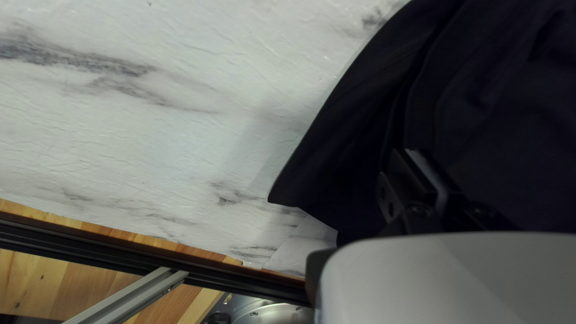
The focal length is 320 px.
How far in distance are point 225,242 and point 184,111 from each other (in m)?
0.14

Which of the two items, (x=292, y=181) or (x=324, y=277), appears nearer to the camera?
(x=324, y=277)

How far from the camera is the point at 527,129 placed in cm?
25.9

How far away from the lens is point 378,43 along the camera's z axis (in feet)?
0.67

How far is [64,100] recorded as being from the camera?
200 mm

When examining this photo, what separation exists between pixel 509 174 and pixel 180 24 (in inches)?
11.70

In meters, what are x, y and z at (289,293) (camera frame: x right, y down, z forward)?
(0.013, 0.155, 0.377)

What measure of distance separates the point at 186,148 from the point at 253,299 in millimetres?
222

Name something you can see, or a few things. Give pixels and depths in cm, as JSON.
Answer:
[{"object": "dark cloth", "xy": [353, 144], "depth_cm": 23.9}]

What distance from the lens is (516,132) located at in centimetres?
26.0

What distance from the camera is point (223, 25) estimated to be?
0.615 ft

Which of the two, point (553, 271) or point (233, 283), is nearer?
point (553, 271)

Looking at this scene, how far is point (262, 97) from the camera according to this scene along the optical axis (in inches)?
8.63

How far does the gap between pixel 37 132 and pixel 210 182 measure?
4.76 inches

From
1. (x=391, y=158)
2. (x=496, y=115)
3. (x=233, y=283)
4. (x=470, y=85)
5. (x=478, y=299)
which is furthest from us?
(x=233, y=283)

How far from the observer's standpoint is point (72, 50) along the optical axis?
7.24 inches

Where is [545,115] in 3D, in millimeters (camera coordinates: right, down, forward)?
(212, -39, 251)

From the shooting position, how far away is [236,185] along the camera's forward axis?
264 millimetres
